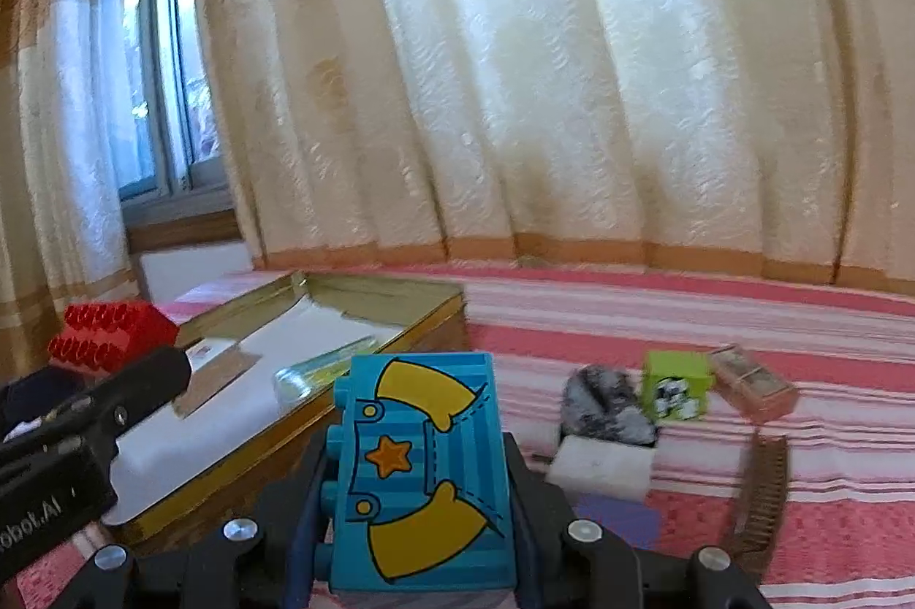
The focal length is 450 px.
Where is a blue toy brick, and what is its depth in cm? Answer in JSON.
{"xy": [422, 502], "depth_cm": 9.0}
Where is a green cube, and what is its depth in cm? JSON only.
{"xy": [677, 380], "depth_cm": 22.3}
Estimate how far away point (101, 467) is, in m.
0.09
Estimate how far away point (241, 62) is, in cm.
53.1
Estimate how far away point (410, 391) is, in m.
0.11
